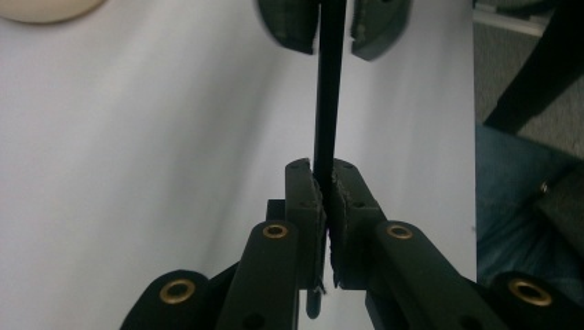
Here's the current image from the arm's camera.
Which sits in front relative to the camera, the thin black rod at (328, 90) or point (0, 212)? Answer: the thin black rod at (328, 90)
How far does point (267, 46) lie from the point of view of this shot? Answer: about 22.9 cm
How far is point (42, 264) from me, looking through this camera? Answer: about 16.3 cm
